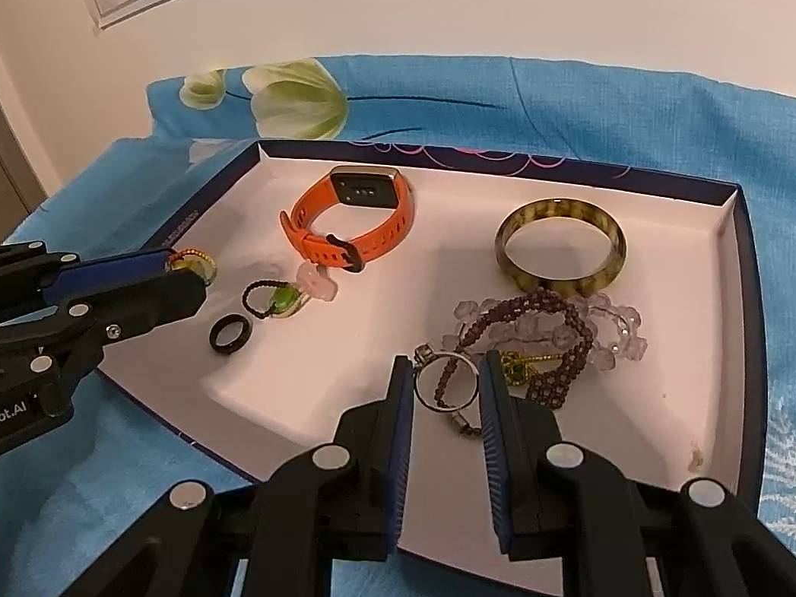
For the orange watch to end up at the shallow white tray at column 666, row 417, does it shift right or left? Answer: right
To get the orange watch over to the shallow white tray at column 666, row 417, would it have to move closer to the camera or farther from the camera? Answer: closer
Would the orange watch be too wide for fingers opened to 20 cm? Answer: no
